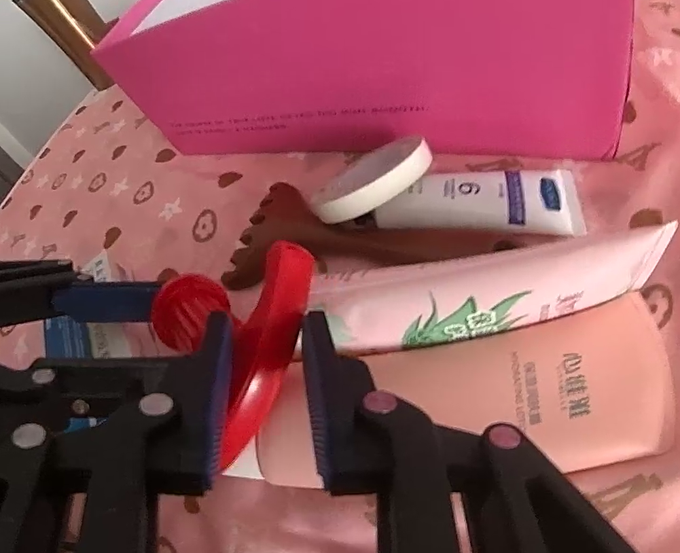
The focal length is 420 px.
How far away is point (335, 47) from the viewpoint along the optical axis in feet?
0.522

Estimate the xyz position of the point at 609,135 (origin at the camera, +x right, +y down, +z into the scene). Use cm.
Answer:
(12.5, -5.6, 15.2)

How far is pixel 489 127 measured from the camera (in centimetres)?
17.5

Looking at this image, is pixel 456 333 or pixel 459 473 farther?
pixel 456 333

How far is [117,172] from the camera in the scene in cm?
30.8

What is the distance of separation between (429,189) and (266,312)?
9.1cm

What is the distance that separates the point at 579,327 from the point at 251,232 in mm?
163

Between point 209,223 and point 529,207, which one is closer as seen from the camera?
point 529,207

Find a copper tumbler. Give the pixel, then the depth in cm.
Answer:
(63,11), 34.4 cm

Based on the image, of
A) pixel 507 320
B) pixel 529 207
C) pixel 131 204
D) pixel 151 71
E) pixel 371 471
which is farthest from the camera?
pixel 131 204

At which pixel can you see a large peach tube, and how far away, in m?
(518, 390), 0.120 m

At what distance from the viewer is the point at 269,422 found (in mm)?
131

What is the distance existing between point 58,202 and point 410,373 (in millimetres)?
352

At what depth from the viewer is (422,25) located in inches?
5.37

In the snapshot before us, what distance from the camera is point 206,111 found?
22.6 centimetres

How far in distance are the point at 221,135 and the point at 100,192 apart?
137mm

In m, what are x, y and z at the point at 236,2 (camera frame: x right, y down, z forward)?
(-0.040, -0.116, 0.146)

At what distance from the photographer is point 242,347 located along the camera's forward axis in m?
0.120

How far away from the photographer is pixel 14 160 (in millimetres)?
1077

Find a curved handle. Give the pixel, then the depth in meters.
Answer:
(270, 318), 0.119 meters
